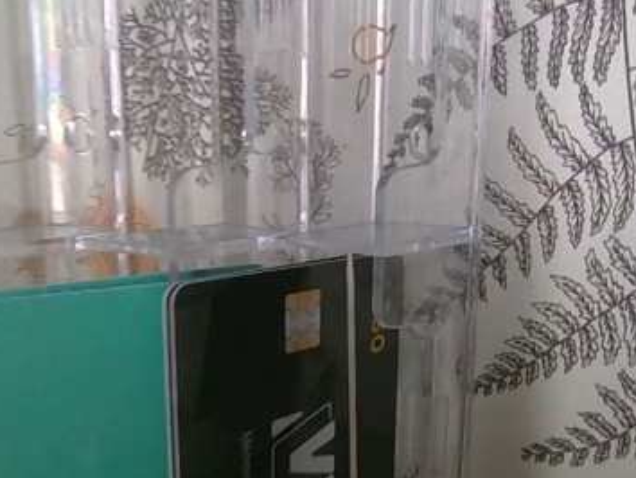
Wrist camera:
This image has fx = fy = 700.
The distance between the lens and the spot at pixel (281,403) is 126 mm.
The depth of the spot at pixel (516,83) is 130 mm.
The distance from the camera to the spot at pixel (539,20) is 127 mm.
